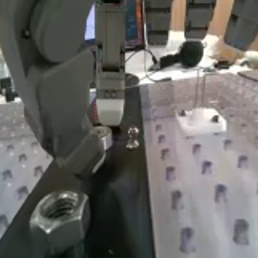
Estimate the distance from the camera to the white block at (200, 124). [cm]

About 18.7 cm.

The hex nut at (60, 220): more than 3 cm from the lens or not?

Yes.

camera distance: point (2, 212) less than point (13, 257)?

No.

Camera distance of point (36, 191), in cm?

About 13.0 cm.

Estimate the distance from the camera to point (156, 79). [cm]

About 81.8 cm.

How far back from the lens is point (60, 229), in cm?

About 7.6 cm.

